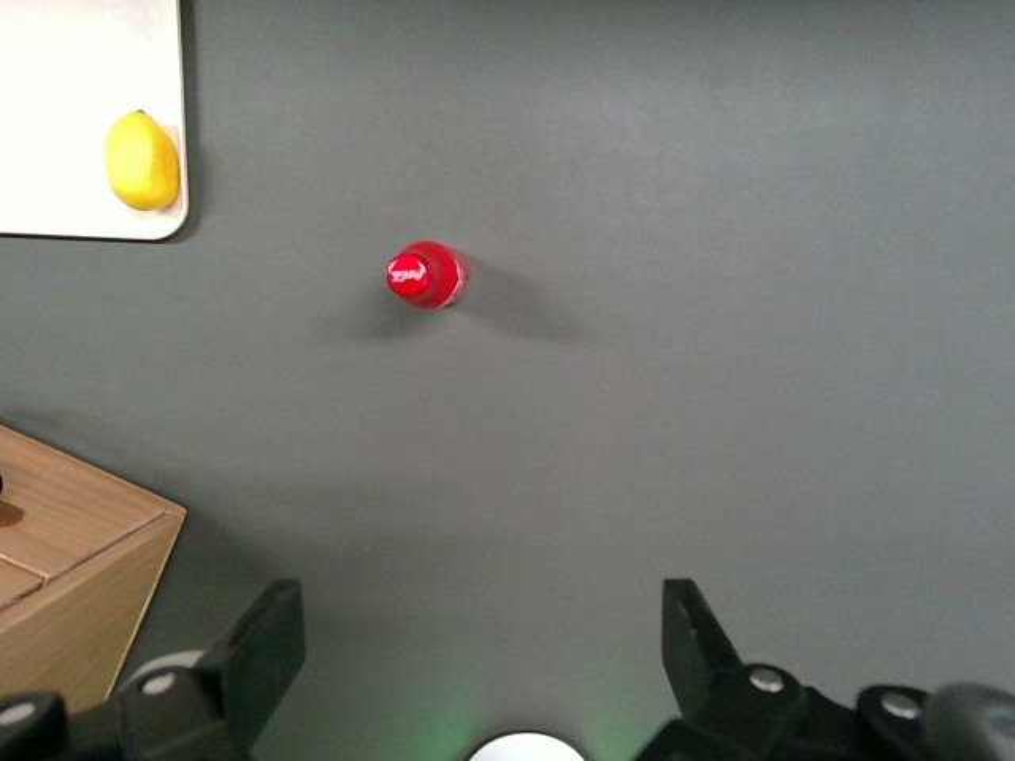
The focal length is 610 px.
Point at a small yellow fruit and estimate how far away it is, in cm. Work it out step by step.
Pixel: (143, 165)
Endpoints: (132, 113), (151, 209)
Apparent size = sqrt((151 - 132)^2 + (209 - 113)^2) = 98 px
Physical size: about 7.9 cm
Depth = focal length * physical size / apparent size = 610 * 7.9 / 98 = 49.2 cm
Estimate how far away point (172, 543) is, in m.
0.600
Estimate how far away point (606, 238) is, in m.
0.569
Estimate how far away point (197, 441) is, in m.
0.600
